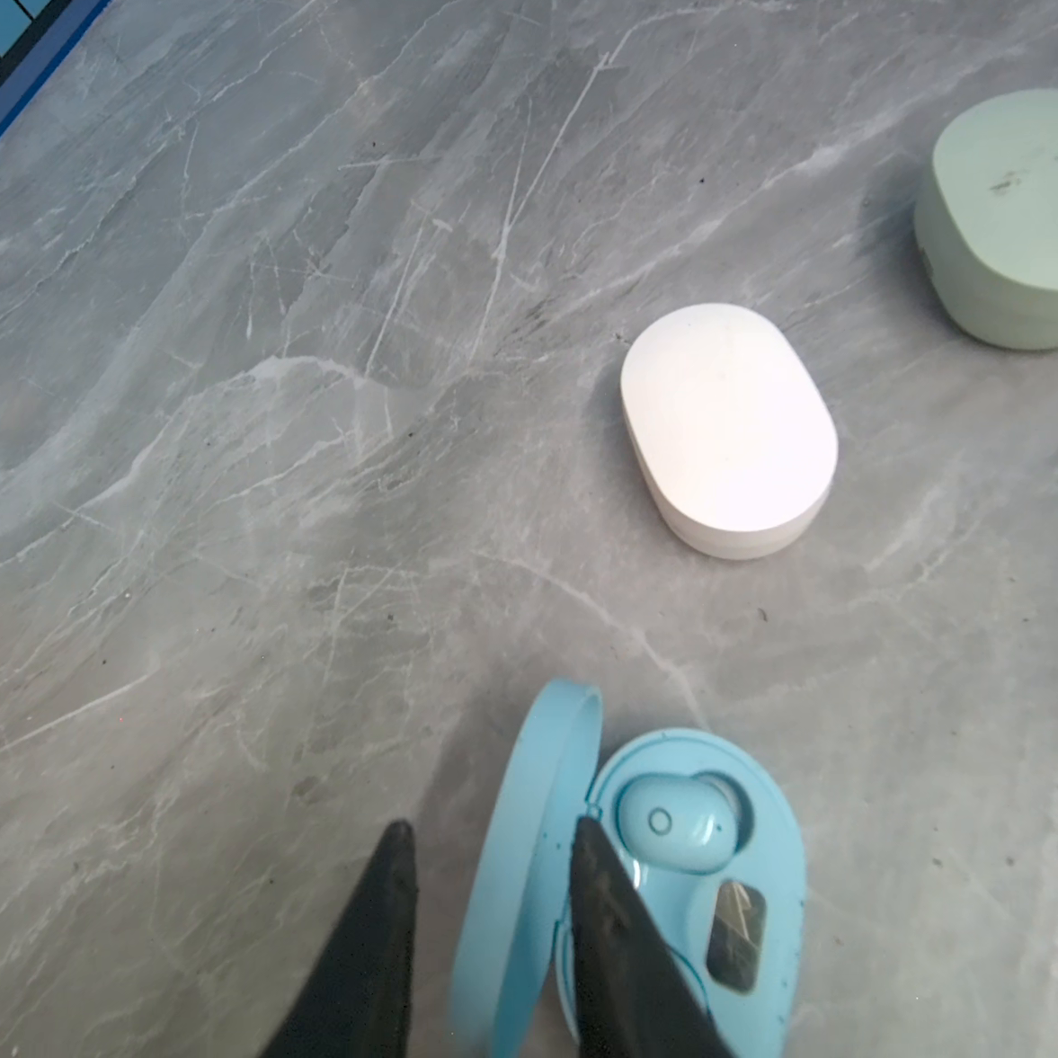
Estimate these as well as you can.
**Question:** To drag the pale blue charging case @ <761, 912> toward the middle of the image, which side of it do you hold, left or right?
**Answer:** left

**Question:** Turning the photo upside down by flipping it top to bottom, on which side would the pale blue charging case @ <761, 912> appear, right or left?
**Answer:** right

